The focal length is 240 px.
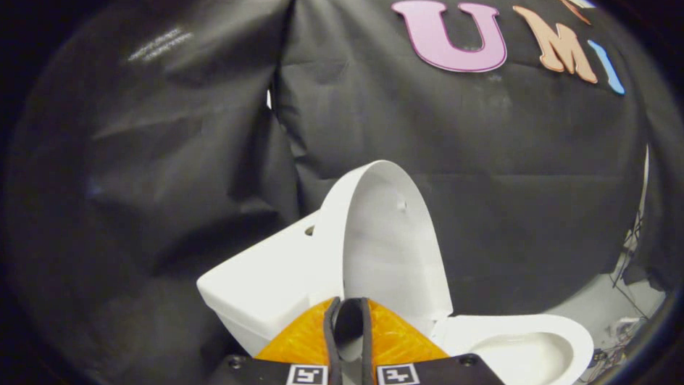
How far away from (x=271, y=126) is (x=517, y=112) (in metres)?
0.613

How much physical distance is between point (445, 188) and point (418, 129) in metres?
0.183

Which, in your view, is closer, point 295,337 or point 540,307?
point 295,337

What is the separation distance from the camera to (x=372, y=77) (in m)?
0.536

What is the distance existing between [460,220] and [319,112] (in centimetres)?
48.4

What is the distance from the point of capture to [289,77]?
0.536 m

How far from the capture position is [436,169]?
21.97 inches

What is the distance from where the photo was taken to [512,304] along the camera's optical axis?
60.1cm

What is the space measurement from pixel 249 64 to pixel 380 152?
0.387m

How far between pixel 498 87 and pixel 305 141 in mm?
530

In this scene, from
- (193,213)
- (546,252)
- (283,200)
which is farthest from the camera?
(546,252)

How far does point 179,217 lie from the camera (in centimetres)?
25.0

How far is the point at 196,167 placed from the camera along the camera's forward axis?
28.1 cm

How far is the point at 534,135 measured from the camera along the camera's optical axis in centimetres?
46.4

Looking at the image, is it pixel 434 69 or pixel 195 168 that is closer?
pixel 195 168

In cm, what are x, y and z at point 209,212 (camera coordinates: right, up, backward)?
(-18.4, -2.9, -29.1)

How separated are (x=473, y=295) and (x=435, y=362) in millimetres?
763

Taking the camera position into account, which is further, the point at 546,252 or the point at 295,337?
the point at 546,252

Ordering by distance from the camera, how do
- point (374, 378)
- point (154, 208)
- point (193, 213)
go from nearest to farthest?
point (374, 378), point (154, 208), point (193, 213)

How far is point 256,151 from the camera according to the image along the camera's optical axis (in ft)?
1.377

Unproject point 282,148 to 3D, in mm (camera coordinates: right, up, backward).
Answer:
(-132, 113, -507)

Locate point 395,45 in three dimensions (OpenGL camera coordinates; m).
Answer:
(0.130, 0.448, -0.499)

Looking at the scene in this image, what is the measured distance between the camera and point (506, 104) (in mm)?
467
